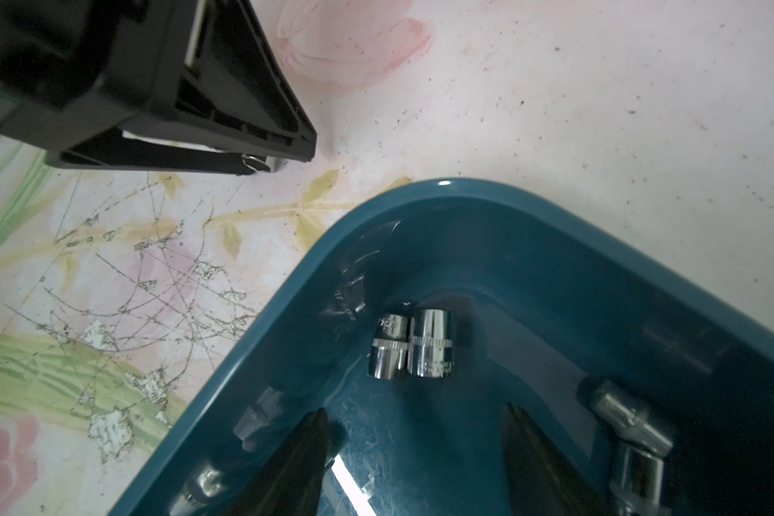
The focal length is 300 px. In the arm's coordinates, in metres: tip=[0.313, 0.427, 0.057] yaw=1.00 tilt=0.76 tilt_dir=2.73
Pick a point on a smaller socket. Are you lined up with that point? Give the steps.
Smaller socket: pixel (390, 346)
Spot straight below the gripper: (424, 406)
Offset right in the picture ≈ -0.013 m
Offset up in the picture ≈ 0.024 m
Picture right, in the arm's axes = (cos(yaw), sin(yaw)) = (cos(1.00), sin(1.00)) = (0.540, 0.841)
Picture up, in the arm's axes = (-sin(yaw), cos(yaw)) = (-0.841, 0.540)
Move = offset right × picture right + offset up × picture up = -0.013 × (0.540, 0.841) + 0.024 × (-0.841, 0.540) = (-0.027, 0.002) m
Target = tip + move = (0.313, 0.427) + (-0.027, 0.002) = (0.286, 0.429) m
Distance to move = √((-0.027)² + 0.002²) = 0.027 m
Lined up (within 0.02 m)? 0.027 ≥ 0.02, so no
